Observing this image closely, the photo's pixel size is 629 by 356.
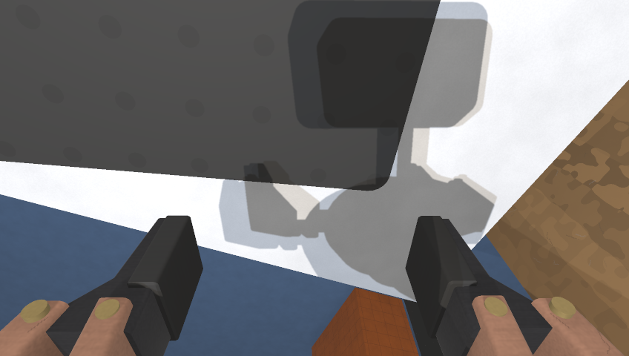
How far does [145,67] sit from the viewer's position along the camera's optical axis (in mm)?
147

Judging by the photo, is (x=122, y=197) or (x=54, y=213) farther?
(x=54, y=213)

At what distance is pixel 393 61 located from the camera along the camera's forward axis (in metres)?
0.149

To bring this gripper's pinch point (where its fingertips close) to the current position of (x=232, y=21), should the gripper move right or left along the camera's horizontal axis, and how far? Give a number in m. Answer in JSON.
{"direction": "left", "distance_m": 0.033}

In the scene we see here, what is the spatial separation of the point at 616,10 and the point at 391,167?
12.2 cm

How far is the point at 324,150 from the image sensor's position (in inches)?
6.84

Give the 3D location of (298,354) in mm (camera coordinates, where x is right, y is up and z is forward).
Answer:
(-92, -1017, 1807)

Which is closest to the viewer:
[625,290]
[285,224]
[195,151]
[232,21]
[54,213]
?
[232,21]

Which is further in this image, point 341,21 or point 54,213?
point 54,213

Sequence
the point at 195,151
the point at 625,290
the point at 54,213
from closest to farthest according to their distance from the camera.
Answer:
the point at 195,151 < the point at 625,290 < the point at 54,213

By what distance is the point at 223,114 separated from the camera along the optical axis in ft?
0.527

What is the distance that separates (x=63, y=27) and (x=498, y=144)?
0.221m

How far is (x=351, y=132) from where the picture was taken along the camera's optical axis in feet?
0.552

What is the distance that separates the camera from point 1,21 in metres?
0.135

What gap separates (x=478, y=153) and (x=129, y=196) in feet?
0.673

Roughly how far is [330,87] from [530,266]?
0.344 metres

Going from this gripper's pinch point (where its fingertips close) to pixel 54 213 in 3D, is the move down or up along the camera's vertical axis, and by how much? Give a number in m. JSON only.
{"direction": "down", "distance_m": 0.118}

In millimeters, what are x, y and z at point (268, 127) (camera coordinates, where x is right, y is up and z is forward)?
(-24, 26, 165)

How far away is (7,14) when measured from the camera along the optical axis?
0.440ft

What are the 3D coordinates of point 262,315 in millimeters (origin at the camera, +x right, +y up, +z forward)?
(-266, -701, 1601)

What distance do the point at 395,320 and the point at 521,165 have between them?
1.436 metres

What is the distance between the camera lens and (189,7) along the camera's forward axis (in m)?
0.135

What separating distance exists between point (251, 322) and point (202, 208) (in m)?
1.630

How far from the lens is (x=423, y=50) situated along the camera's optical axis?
0.147m

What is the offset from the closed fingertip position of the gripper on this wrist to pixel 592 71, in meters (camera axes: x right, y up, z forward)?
(0.141, 0.074, 0.053)

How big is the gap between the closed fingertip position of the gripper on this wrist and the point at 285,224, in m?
0.101
